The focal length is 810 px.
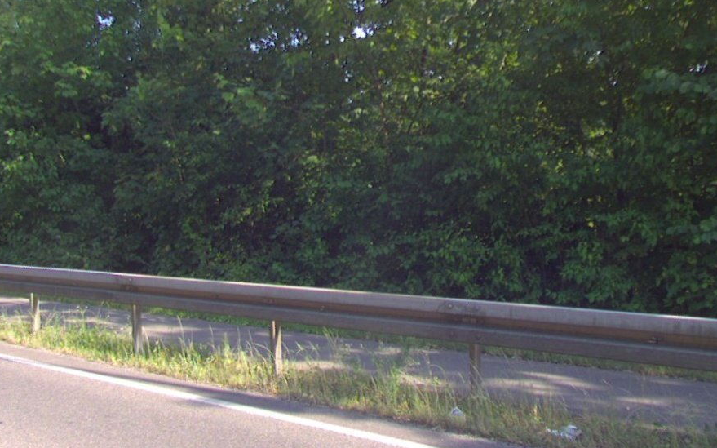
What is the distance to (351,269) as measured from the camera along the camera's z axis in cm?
1107

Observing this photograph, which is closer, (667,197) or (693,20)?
(693,20)

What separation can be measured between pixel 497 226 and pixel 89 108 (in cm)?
1064

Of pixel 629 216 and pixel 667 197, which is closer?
pixel 629 216

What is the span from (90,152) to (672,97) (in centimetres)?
1033

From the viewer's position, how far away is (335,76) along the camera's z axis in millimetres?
11857

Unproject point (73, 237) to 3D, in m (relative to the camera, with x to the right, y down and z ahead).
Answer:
(-5.32, 0.26, 14.81)

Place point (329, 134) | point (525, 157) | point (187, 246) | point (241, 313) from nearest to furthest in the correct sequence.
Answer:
point (241, 313)
point (525, 157)
point (329, 134)
point (187, 246)

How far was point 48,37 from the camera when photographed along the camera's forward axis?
14724 millimetres

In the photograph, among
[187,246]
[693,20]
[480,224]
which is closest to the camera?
[693,20]

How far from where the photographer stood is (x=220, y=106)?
13277 millimetres

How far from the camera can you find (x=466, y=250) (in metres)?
9.53

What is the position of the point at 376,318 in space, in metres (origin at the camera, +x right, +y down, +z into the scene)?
(0.13, 0.71, 6.41)

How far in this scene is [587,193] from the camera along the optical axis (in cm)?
896

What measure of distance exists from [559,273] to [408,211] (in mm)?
2030

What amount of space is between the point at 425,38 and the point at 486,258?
151 inches

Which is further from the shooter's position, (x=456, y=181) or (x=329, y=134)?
(x=329, y=134)

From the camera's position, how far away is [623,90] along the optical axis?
9115 millimetres

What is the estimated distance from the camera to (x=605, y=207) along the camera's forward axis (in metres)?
9.10

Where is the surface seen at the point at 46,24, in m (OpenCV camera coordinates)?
(-5.63, -3.49, 14.14)

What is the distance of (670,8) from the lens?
8.88 m

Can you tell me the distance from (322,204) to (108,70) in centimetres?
731

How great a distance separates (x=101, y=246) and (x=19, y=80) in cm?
434
